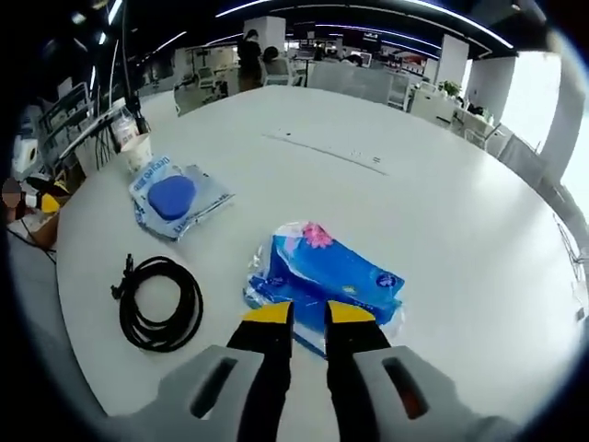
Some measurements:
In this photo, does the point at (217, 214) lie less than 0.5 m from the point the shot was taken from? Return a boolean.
true

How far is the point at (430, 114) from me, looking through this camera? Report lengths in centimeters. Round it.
211 cm

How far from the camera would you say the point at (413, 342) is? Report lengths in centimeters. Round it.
14 cm

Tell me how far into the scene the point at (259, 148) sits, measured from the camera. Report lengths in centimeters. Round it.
38 cm

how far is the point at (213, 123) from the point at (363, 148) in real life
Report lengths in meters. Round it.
0.44 m

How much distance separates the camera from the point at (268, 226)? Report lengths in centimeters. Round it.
24 cm

